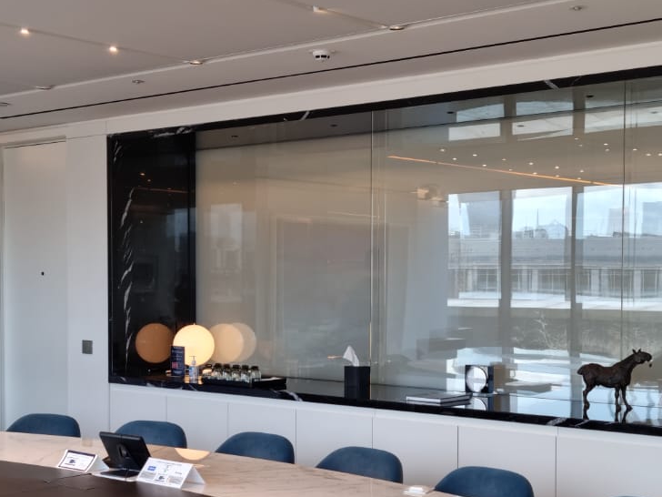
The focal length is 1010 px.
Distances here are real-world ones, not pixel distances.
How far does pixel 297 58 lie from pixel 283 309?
2684 mm

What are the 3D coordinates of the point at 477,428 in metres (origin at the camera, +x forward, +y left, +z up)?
(5.93, -0.87, -1.06)

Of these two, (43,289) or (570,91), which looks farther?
(43,289)

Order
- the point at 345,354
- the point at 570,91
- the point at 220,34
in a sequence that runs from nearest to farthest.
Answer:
the point at 220,34, the point at 570,91, the point at 345,354

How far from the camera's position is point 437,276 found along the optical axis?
7.17 metres

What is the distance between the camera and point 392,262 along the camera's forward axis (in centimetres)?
742

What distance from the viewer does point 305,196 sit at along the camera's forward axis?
26.3ft

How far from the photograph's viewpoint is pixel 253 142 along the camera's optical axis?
27.2 feet

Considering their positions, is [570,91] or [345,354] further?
[345,354]

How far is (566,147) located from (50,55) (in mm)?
3251

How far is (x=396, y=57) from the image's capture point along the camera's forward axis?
592 cm

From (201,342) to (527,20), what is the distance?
13.3 ft

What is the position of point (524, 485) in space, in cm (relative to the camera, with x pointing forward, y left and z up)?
(405, -78, -96)

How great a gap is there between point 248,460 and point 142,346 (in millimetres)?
3639

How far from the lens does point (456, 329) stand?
703cm

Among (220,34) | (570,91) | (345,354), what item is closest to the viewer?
(220,34)

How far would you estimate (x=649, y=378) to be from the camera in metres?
6.06

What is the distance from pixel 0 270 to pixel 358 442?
441cm

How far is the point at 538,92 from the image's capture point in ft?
21.5

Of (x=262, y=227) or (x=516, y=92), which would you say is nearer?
(x=516, y=92)

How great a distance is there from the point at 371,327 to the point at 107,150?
8.69ft

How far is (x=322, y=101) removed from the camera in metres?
6.94

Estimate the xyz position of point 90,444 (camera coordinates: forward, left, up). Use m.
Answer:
(5.16, 1.25, -1.02)
